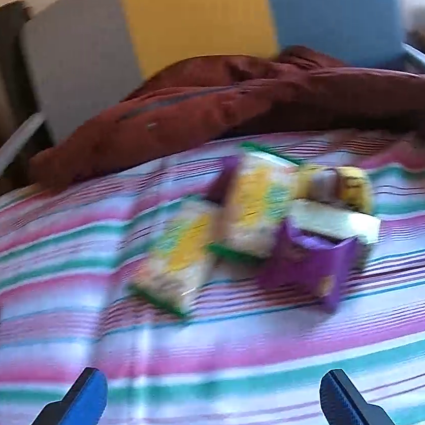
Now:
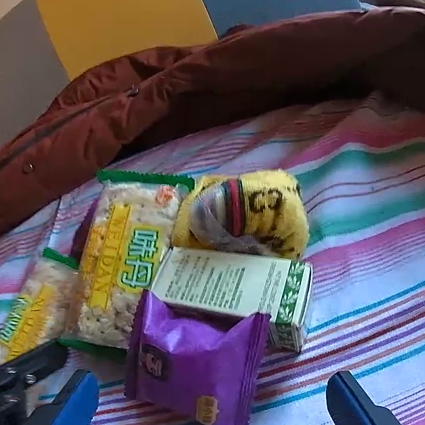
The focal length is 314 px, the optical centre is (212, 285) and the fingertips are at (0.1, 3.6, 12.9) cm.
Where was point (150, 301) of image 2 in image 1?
[289, 223]
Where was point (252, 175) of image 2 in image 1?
[342, 168]
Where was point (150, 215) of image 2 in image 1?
[280, 178]
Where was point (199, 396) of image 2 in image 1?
[321, 277]
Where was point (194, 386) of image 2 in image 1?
[319, 270]
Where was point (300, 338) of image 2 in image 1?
[365, 263]
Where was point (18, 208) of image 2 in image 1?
[127, 156]
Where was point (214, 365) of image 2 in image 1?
[332, 260]
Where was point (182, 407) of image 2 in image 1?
[308, 283]
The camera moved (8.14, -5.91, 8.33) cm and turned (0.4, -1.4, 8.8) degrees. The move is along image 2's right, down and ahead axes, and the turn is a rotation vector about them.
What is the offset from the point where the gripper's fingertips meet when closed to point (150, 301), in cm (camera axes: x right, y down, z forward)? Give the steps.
Same point in image 1: (289, 223)
Lens distortion: small
Without the rotation = (289, 223) rotated by (-0.4, 1.4, -8.8) degrees = (287, 213)
Parallax in x = 287 - 150 = 137 px
Pixels from centre = 287 - 212 = 75 px
Depth = (focal length × move right - pixels from centre × move ahead) / parallax = (314 × 8.14 - 75 × 8.33) / 137 = (2555.96 - 624.75) / 137 = 1931.21 / 137 = 14.1 cm
Right of the camera = (x - centre x) × depth / focal length = (150 - 212) × 14.1 / 314 = -2.8 cm
Down from the camera = (y - centre y) × depth / focal length = (301 - 285) × 14.1 / 314 = 0.7 cm
From the fingertips = (right, down, depth) - fingertips = (-2.8, 0.7, 14.1) - (0.1, 3.6, 12.9) = (-2.9, -2.9, 1.2) cm
Would closing now pinch that exact spot? no
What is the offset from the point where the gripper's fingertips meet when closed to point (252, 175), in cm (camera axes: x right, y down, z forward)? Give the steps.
Same point in image 1: (342, 168)
Lens distortion: too large to triangulate
Depth ≈ 14.1 cm
Right of the camera ≈ 1.9 cm
Down from the camera ≈ -5.2 cm
From the fingertips = (right, down, depth) - fingertips = (1.9, -5.2, 14.1) - (0.1, 3.6, 12.9) = (1.8, -8.8, 1.2) cm
Would closing now pinch that exact spot? no
